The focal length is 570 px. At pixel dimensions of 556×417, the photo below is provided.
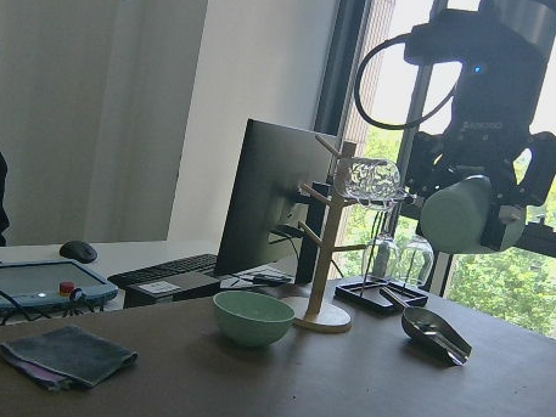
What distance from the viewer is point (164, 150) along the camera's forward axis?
2678 millimetres

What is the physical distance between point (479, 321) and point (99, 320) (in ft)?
2.82

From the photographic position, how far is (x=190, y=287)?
124.6 cm

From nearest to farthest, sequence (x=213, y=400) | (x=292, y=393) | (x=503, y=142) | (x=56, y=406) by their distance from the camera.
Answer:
(x=503, y=142) → (x=56, y=406) → (x=213, y=400) → (x=292, y=393)

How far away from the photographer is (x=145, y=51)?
272.8cm

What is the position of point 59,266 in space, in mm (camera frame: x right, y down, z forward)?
(-507, 136, 1315)

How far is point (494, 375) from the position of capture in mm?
969

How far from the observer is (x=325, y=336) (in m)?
1.00

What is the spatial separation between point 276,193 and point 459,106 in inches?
30.48

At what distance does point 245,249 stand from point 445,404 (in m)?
0.53

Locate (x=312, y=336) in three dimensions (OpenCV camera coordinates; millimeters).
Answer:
(60, 224, 985)

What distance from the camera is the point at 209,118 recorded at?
271.8cm

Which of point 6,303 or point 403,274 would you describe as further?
point 403,274

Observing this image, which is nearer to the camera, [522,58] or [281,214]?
[522,58]

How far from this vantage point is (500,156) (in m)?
0.48

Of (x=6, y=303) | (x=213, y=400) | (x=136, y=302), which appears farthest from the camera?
(x=136, y=302)

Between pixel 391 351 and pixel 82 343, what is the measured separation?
0.52m

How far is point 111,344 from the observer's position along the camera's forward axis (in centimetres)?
76.2

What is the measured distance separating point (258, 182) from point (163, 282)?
0.31 meters

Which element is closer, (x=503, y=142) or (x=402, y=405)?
(x=503, y=142)

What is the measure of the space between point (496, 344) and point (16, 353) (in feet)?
2.96

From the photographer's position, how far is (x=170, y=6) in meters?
2.64

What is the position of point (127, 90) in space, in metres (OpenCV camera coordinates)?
(-0.735, -0.575, 2.788)
